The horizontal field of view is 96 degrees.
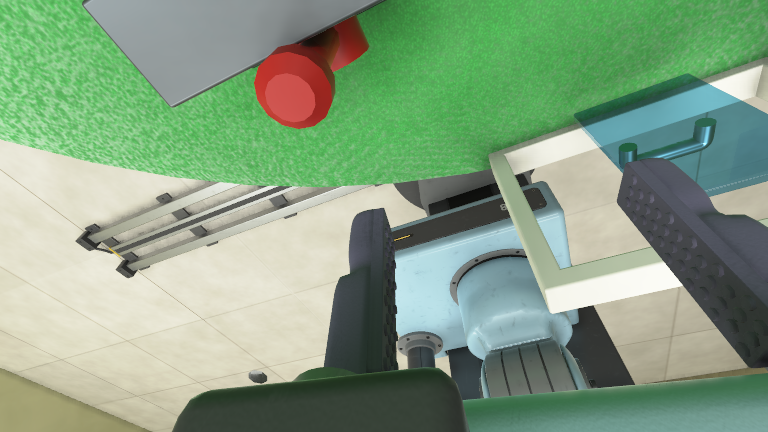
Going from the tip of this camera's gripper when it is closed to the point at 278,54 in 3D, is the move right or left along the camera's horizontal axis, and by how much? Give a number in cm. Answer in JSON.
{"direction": "left", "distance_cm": 4.3}

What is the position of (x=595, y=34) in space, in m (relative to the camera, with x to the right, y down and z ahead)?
(0.175, -0.150, 0.288)

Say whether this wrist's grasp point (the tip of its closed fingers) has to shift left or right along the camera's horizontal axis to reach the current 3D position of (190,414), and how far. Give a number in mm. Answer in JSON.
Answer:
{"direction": "left", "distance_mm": 23}

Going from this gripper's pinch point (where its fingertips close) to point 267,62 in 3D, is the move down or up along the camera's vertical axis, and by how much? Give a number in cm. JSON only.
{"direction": "up", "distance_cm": 6.2}

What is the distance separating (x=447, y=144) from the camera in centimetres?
35.5

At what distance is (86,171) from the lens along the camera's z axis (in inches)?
52.10

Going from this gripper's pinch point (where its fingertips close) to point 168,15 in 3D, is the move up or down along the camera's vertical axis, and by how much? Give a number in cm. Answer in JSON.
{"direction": "up", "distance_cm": 8.6}

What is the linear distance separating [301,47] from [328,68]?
1.3 centimetres

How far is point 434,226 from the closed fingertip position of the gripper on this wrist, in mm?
430

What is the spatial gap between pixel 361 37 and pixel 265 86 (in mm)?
105

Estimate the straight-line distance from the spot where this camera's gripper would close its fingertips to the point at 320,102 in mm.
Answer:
61

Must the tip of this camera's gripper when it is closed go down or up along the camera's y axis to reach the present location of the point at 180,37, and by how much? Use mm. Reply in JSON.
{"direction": "up", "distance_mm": 80}

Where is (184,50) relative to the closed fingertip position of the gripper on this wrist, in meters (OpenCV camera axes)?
(-0.091, -0.076, 0.035)

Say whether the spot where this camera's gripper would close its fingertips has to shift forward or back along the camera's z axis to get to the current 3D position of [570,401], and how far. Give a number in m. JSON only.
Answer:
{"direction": "back", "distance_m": 0.070}

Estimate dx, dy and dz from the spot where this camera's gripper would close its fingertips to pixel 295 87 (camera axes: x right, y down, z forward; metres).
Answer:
(-0.037, -0.053, 0.017)

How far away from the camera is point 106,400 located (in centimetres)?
269.9

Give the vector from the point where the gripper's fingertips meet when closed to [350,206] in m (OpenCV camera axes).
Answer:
(-0.139, -0.041, 1.298)

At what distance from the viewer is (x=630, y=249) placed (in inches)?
61.29

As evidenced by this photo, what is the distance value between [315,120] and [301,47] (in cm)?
2.9

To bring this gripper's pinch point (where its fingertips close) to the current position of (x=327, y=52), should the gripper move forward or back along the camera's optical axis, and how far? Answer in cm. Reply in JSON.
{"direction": "forward", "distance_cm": 5.3}
